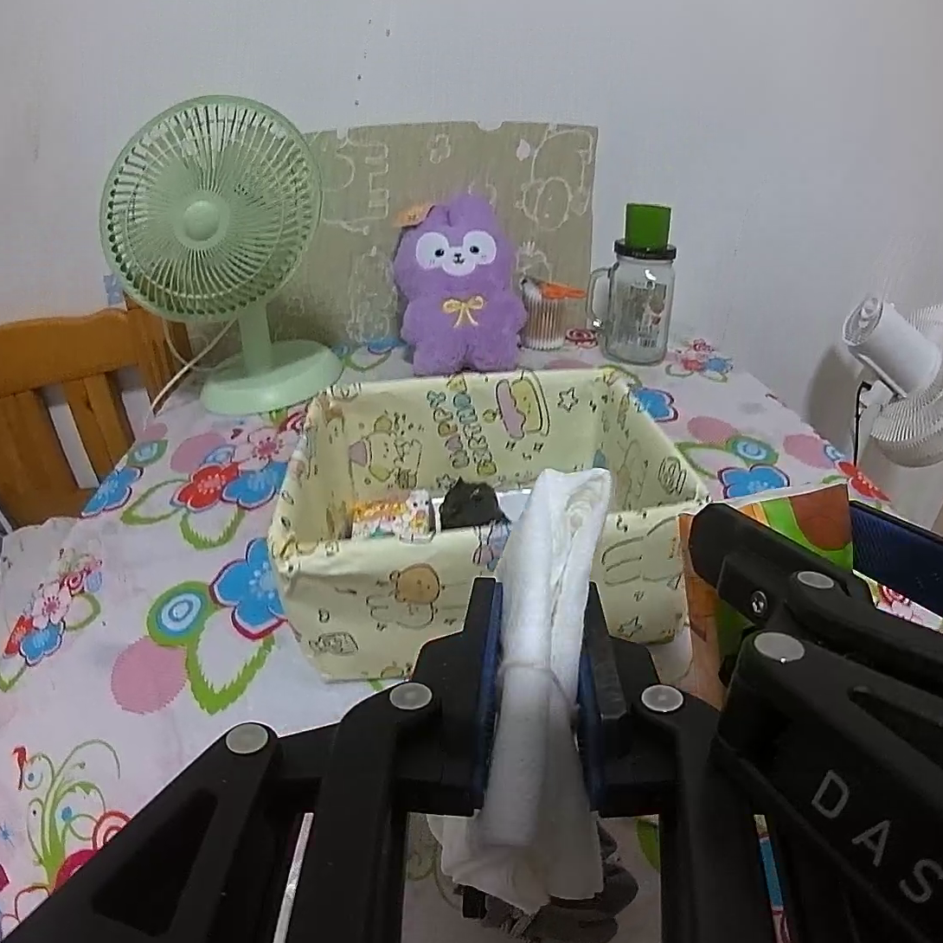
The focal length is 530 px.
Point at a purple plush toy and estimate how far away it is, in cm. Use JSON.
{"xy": [453, 264], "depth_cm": 55.4}
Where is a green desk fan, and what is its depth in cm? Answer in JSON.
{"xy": [213, 197], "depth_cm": 35.2}
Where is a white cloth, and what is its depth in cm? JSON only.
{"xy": [530, 845], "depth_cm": 6.3}
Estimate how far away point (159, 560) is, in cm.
31.5
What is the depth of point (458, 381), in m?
0.332
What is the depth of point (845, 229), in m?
0.718
